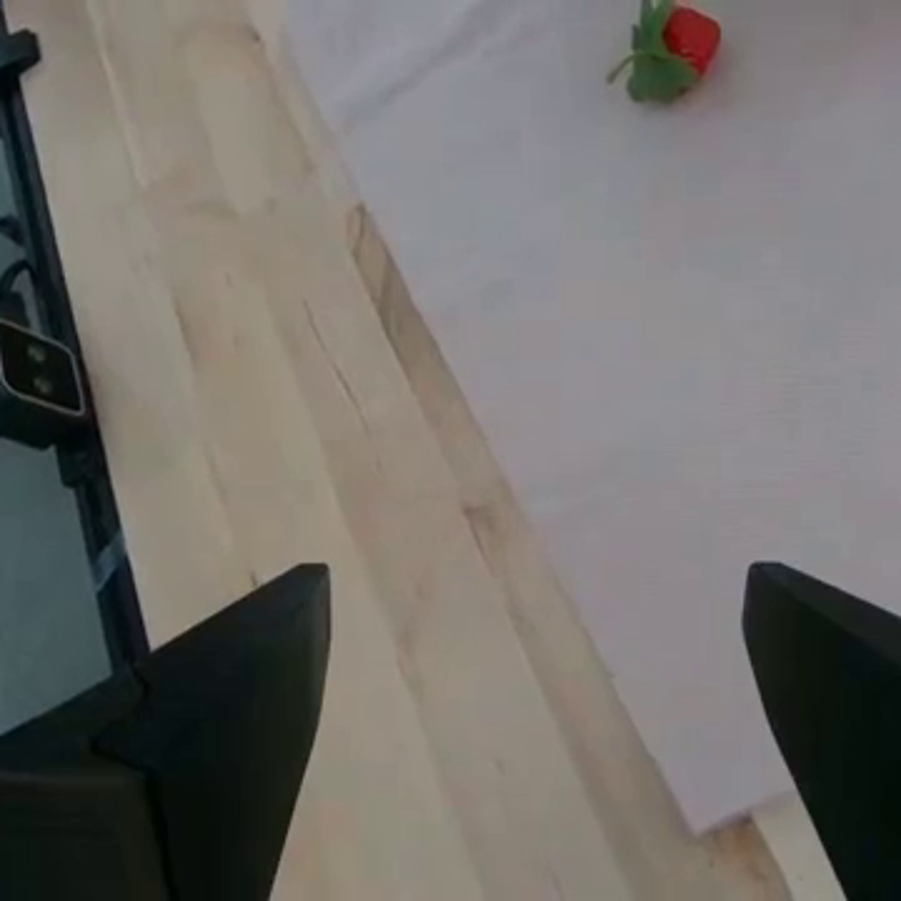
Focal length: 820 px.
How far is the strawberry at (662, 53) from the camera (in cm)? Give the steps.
Actual size ~ 3.2 cm
Endpoints: (632, 40), (705, 73)
Apparent size = sqrt((705 - 632)**2 + (73 - 40)**2) = 80 px
Distance from the camera = focal length * actual size / apparent size = 820 * 3.2 / 80 = 32.8 cm
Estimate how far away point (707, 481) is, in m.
0.288
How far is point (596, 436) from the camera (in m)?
0.306
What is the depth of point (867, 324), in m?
0.284
